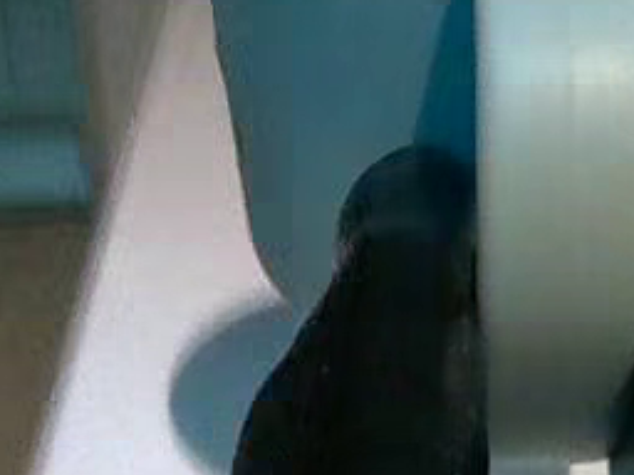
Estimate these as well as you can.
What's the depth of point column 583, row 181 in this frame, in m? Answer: 0.064
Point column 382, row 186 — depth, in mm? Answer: 87
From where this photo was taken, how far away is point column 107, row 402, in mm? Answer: 263
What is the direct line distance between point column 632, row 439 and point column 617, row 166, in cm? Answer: 2.1
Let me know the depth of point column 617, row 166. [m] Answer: 0.065
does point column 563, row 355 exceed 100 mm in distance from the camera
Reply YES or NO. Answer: NO.
